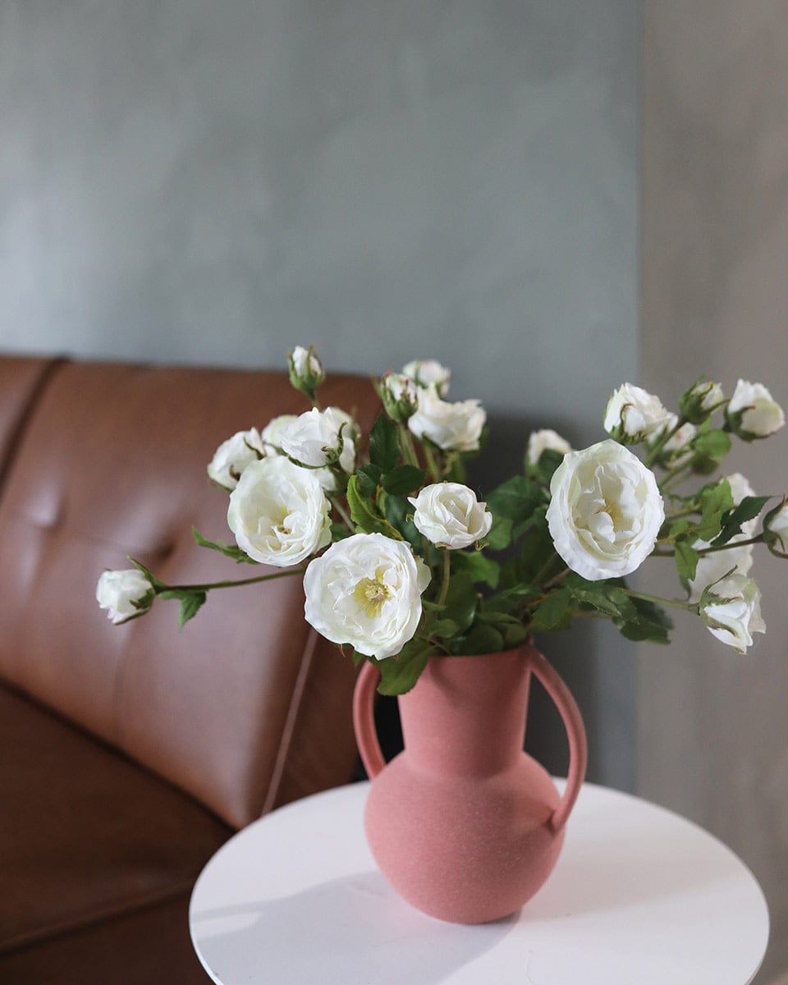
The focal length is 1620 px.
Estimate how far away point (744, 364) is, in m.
1.622
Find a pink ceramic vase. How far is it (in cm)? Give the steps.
Position in the image: (468, 786)
Edge pixels: (458, 922), (476, 656)
Size in pixels = sqrt((476 - 458)^2 + (922 - 656)^2) = 267 px
Physical size ≈ 20.3 cm
Depth = focal length * physical size / size in pixels = 1620 * 20.3 / 267 = 123.2 cm
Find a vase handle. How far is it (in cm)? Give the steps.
Position in the image: (571, 733)
Edge pixels: (536, 650), (561, 827)
Size in pixels = sqrt((561 - 536)^2 + (827 - 650)^2) = 179 px
Physical size ≈ 13.8 cm
Depth = focal length * physical size / size in pixels = 1620 * 13.8 / 179 = 124.9 cm
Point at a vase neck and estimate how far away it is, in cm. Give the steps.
Position in the image: (468, 713)
Edge pixels: (410, 758), (528, 665)
Size in pixels = sqrt((528 - 410)^2 + (758 - 665)^2) = 150 px
Physical size ≈ 11.5 cm
Depth = focal length * physical size / size in pixels = 1620 * 11.5 / 150 = 124.2 cm
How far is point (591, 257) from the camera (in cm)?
156.4
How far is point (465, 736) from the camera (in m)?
1.233
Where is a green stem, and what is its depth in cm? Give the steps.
Position in the image: (228, 583)
Edge pixels: (156, 593), (305, 570)
Size in pixels = sqrt((305 - 156)^2 + (593 - 570)^2) = 151 px
Physical size ≈ 11.4 cm
Depth = focal length * physical size / size in pixels = 1620 * 11.4 / 151 = 122.3 cm
